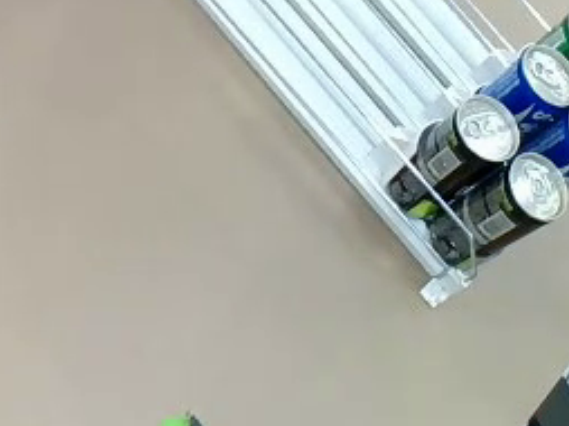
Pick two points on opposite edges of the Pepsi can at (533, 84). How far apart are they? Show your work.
True size ≈ 5.3 cm
Endpoints: (514, 64), (562, 115)
Size in the image = √((562 − 514)² + (115 − 64)²) = 70 px
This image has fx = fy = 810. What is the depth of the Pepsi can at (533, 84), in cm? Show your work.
Depth = focal length × true size ÷ size in the image = 810 × 5.3 ÷ 70 = 61.3 cm
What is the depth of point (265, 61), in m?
0.646
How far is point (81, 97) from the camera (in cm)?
57.1
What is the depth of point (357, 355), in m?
0.596
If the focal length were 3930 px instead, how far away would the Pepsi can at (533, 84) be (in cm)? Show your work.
Depth = focal length × true size ÷ size in the image = 3930 × 5.3 ÷ 70 = 297.6 cm
